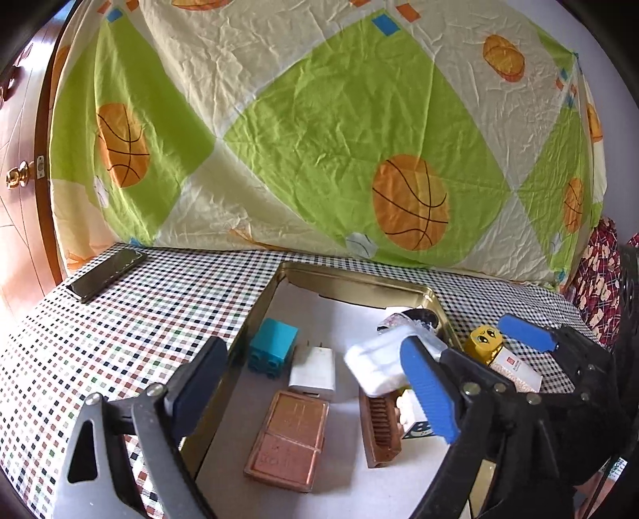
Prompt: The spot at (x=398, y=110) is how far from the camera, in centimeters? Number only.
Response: 29.2

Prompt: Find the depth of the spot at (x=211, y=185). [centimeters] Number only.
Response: 35.7

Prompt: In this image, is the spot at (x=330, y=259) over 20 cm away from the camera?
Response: yes

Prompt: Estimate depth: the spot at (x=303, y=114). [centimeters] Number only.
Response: 29.6

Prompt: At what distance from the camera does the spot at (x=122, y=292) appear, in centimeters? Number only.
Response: 27.0

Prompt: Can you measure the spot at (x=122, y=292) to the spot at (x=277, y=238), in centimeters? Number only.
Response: 27.2

